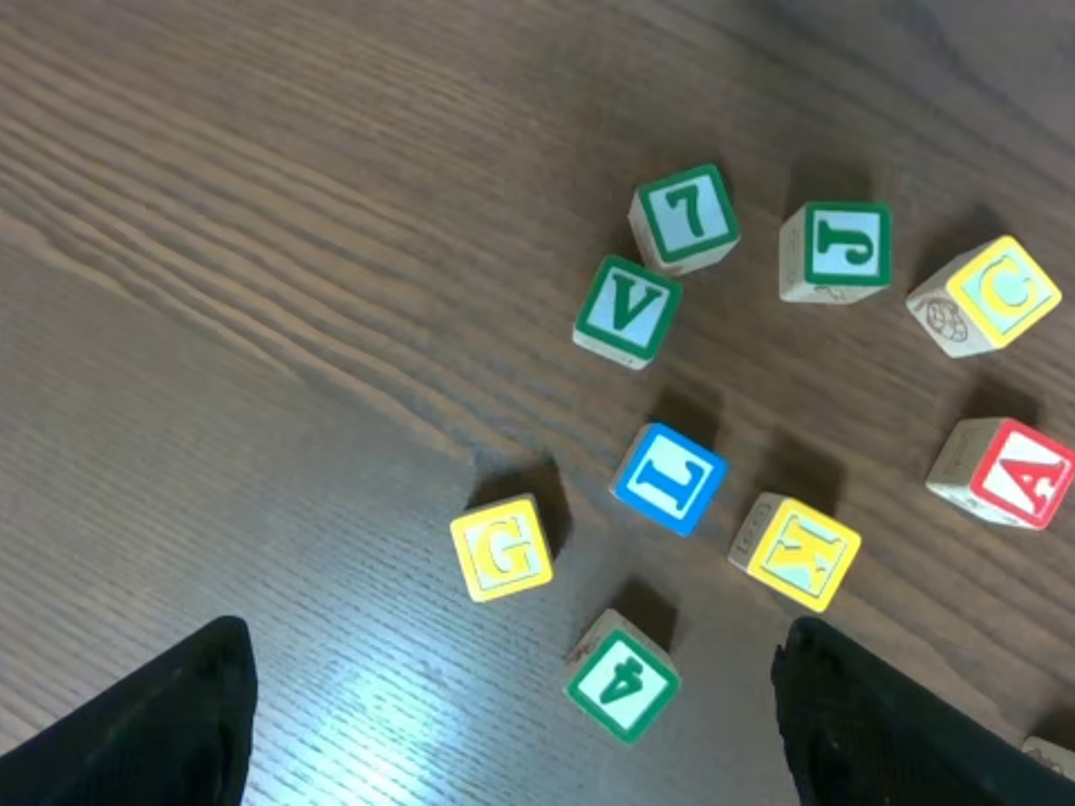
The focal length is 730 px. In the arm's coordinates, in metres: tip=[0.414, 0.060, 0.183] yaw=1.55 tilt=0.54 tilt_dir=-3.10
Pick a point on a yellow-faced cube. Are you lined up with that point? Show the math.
Yellow-faced cube: at (500, 547)
Spot straight below the gripper: (522, 539)
Offset right in the picture ≈ -0.008 m
Offset up in the picture ≈ -0.002 m
Picture right, in the arm's axes = (cos(yaw), sin(yaw)) = (cos(1.55), sin(1.55)) = (0.021, 1.000)
Picture up, in the arm's axes = (-sin(yaw), cos(yaw)) = (-1.000, 0.021)
Move = offset right * picture right + offset up * picture up = -0.008 * (0.021, 1.000) + (-0.002) * (-1.000, 0.021) = (0.002, -0.008) m
Target = tip + move = (0.414, 0.060) + (0.002, -0.008) = (0.416, 0.052) m
Distance to move = sqrt(0.002^2 + (-0.008)^2) = 0.008 m
Lined up (within 0.02 m)? 0.008 < 0.02, so yes
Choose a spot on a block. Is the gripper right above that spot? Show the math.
Block: at (988, 294)
Spot straight below the gripper: (522, 539)
Offset right in the picture ≈ 0.161 m
Offset up in the picture ≈ 0.086 m
Picture right, in the arm's axes = (cos(yaw), sin(yaw)) = (cos(1.55), sin(1.55)) = (0.021, 1.000)
Picture up, in the arm's axes = (-sin(yaw), cos(yaw)) = (-1.000, 0.021)
Move = offset right * picture right + offset up * picture up = 0.161 * (0.021, 1.000) + 0.086 * (-1.000, 0.021) = (-0.083, 0.163) m
Target = tip + move = (0.414, 0.060) + (-0.083, 0.163) = (0.331, 0.223) m
Distance to move = sqrt((-0.083)^2 + 0.163^2) = 0.183 m
Lined up (within 0.02 m)? 0.183 >= 0.02, so no
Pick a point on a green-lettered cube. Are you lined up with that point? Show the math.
Green-lettered cube: at (834, 242)
Spot straight below the gripper: (522, 539)
Offset right in the picture ≈ 0.109 m
Offset up in the picture ≈ 0.105 m
Picture right, in the arm's axes = (cos(yaw), sin(yaw)) = (cos(1.55), sin(1.55)) = (0.021, 1.000)
Picture up, in the arm's axes = (-sin(yaw), cos(yaw)) = (-1.000, 0.021)
Move = offset right * picture right + offset up * picture up = 0.109 * (0.021, 1.000) + 0.105 * (-1.000, 0.021) = (-0.103, 0.111) m
Target = tip + move = (0.414, 0.060) + (-0.103, 0.111) = (0.311, 0.171) m
Distance to move = sqrt((-0.103)^2 + 0.111^2) = 0.151 m
Lined up (within 0.02 m)? 0.151 >= 0.02, so no
